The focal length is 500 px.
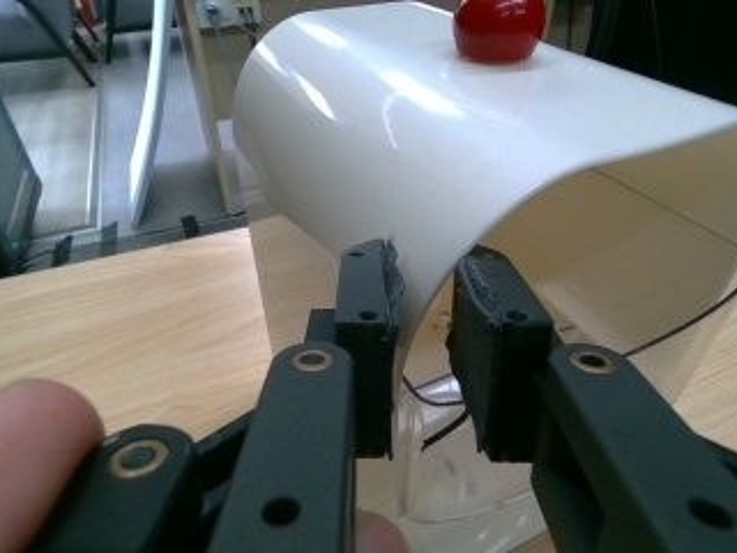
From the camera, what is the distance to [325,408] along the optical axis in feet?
0.208

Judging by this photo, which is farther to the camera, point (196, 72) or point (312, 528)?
point (196, 72)

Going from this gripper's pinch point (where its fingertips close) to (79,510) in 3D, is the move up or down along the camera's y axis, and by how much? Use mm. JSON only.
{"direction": "down", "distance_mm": 18}

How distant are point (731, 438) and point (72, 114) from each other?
8.843 ft

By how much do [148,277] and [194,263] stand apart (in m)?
0.038

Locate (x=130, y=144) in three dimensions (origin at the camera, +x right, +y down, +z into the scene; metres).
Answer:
(-0.981, -0.545, 2.054)

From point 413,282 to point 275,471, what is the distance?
0.054 meters

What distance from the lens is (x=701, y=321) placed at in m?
0.190

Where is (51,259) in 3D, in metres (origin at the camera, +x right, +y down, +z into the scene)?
(-0.920, -0.050, 1.447)

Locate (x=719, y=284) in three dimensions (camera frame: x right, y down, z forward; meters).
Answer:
(0.129, 0.003, 0.182)

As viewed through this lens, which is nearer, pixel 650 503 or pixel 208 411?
pixel 650 503

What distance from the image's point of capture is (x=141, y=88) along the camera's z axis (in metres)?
2.574

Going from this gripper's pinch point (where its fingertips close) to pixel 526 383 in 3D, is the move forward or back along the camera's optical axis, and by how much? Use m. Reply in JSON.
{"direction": "back", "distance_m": 0.034}

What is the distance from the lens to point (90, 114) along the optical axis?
2.304 m

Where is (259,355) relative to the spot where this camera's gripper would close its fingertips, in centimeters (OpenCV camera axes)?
(-8.5, 4.7, 22.7)

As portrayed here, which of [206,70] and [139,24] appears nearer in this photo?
[206,70]

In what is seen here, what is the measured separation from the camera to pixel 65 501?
55mm

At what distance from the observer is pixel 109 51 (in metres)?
2.850

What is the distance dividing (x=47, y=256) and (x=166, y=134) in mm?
861

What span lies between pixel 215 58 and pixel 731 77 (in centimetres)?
134.7

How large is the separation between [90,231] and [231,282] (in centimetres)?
139.2

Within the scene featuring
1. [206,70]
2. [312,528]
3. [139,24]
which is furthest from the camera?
[139,24]

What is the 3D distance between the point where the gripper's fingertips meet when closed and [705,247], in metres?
0.139

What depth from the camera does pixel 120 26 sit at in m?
2.734

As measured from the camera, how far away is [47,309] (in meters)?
0.379

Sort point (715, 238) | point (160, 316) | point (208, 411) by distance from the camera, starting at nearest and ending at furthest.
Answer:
point (715, 238) → point (208, 411) → point (160, 316)

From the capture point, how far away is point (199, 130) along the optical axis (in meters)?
2.135
